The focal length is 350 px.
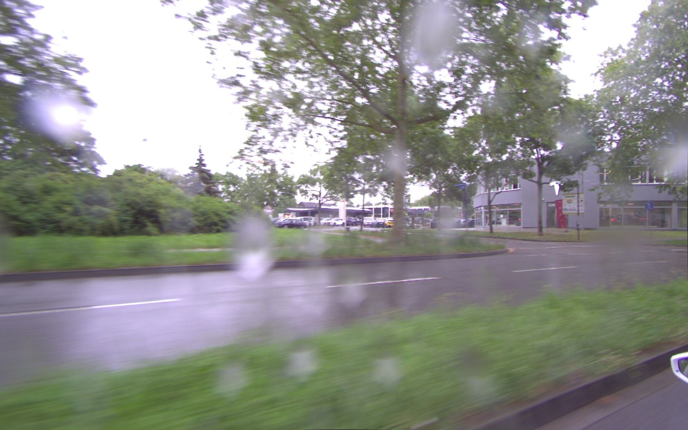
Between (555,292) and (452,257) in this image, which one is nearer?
(555,292)

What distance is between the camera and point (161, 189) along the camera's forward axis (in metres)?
24.8

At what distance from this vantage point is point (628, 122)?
2538 centimetres

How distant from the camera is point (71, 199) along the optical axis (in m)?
19.0

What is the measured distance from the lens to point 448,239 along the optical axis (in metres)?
16.0

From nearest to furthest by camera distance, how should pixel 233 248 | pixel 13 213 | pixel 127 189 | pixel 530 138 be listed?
pixel 233 248, pixel 13 213, pixel 127 189, pixel 530 138

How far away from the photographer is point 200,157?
44.9 meters

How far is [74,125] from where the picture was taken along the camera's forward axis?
10.5 m

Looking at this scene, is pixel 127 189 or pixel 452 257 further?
pixel 127 189

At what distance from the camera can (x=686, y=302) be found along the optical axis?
487cm

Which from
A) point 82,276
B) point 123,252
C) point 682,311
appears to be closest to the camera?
point 682,311

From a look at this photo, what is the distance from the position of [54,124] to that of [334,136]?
40.5 feet

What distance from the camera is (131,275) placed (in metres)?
8.48

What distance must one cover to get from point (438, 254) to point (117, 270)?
31.5 feet

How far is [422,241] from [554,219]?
36185mm

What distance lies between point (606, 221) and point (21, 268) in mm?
41042

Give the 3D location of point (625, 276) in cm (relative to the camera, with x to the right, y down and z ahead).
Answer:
(533, 107, 674)

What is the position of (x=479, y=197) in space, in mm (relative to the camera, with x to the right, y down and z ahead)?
(19448, -2832, 51737)

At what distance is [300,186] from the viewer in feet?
209

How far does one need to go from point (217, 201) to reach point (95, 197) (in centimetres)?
744

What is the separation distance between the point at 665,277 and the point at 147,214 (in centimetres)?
2334

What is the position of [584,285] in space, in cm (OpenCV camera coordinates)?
(408, 112, 605)

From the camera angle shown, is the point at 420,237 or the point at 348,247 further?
the point at 420,237
